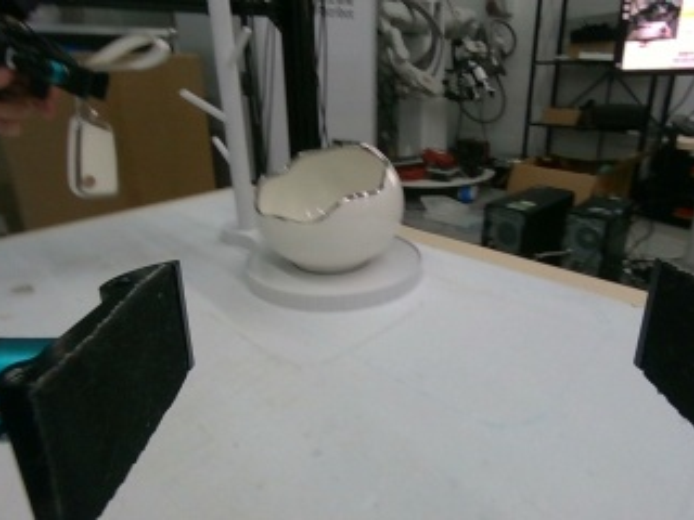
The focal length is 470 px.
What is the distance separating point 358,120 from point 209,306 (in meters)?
2.230

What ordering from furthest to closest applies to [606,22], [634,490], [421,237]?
[606,22], [421,237], [634,490]

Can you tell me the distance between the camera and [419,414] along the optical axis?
0.268 meters

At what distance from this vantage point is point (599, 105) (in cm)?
266.5

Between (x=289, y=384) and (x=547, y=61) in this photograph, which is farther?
(x=547, y=61)

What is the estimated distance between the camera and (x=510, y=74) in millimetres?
3168

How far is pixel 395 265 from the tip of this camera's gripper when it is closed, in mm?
324

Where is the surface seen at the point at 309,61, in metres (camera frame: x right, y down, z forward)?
(-0.106, -0.557, 1.324)

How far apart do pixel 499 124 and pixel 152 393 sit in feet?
11.717

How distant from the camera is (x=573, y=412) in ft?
0.865

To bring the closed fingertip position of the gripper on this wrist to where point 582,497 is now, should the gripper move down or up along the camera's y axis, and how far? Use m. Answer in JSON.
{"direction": "down", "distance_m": 0.103}

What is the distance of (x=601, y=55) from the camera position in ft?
8.440

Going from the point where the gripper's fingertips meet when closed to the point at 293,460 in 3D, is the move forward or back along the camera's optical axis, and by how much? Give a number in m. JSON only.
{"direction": "forward", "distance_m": 0.129}

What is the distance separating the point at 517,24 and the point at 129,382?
3551 millimetres

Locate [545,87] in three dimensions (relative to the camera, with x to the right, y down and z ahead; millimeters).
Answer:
(1306, -1134, 3048)

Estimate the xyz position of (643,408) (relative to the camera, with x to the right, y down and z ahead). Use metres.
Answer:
(0.170, 0.085, 0.263)

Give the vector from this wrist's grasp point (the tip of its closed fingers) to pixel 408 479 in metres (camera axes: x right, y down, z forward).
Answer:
(0.018, 0.100, 0.114)

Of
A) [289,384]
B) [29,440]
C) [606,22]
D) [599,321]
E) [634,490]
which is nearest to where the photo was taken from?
[29,440]

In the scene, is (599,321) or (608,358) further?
(599,321)

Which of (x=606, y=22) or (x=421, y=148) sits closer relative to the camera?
(x=606, y=22)

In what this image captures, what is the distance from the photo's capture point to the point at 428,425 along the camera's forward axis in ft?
0.851

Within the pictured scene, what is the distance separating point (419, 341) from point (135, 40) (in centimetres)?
32.2

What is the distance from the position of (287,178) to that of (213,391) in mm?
234

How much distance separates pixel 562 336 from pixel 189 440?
0.257m

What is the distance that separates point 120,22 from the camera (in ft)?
6.789

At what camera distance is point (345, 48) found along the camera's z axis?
7.611 ft

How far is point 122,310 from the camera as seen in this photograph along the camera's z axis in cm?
7.3
